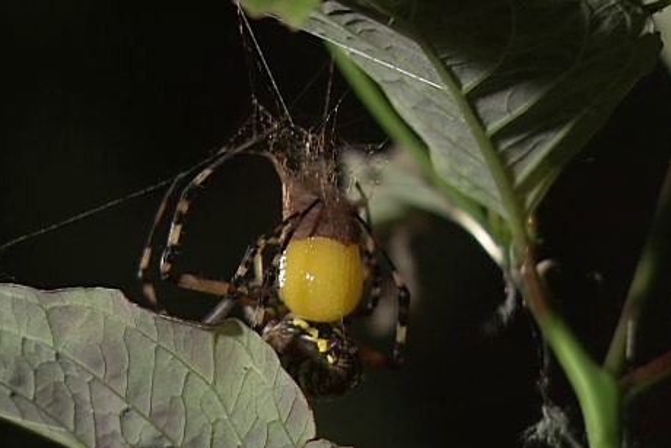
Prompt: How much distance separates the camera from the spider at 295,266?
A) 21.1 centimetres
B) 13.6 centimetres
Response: A

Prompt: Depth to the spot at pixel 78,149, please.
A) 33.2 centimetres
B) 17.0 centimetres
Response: A

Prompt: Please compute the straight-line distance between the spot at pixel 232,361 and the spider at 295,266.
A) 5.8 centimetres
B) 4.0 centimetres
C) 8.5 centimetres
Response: B

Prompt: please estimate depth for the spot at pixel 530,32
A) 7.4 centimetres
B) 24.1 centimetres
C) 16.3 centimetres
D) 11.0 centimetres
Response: C

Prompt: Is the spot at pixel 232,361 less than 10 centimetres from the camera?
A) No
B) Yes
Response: A

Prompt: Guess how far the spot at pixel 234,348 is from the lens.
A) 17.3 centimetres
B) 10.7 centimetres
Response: A

